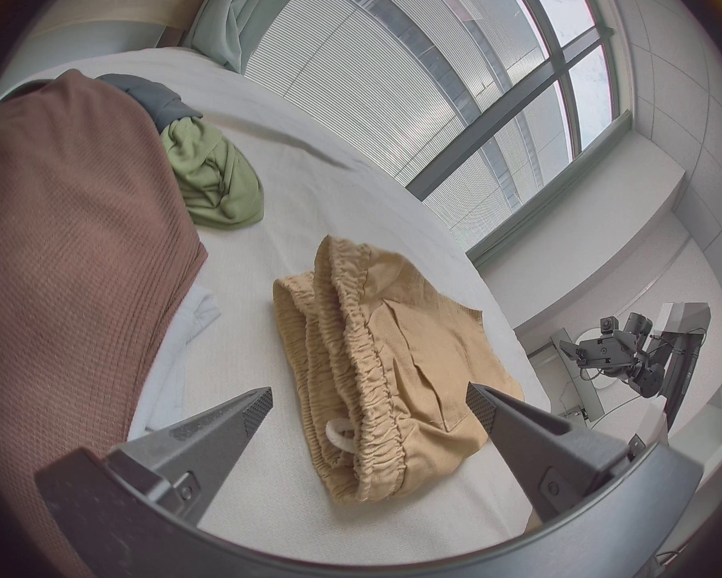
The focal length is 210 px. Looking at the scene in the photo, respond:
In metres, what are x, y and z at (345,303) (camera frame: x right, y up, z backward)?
(-0.009, -0.008, -0.113)

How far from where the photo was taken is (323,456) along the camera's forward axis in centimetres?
10.4

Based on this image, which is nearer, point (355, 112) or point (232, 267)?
point (232, 267)

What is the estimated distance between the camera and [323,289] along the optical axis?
120mm

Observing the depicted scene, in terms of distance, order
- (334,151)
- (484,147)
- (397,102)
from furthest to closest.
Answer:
(484,147) → (397,102) → (334,151)

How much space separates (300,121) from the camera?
1.776 ft

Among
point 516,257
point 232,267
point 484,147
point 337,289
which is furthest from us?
point 516,257

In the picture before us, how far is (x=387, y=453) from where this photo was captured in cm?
8.8

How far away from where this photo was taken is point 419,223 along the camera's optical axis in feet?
2.349

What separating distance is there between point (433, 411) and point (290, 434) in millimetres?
92

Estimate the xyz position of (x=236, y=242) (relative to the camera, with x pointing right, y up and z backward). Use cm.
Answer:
(-10.5, 3.9, -15.9)

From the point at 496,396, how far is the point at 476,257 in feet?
6.981

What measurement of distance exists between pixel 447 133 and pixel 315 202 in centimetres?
136.3

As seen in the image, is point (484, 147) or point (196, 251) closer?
point (196, 251)

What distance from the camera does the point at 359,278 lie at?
13.6 cm

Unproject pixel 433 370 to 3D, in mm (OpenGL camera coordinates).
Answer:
(60, -69, -163)

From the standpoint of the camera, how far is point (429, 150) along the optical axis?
1182 millimetres

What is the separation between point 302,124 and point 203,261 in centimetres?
65.0

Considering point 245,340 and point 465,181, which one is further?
point 465,181

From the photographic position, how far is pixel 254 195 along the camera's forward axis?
0.559 feet

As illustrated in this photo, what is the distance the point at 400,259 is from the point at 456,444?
0.160 m

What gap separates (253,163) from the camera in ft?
0.773

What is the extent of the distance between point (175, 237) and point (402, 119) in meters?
1.338
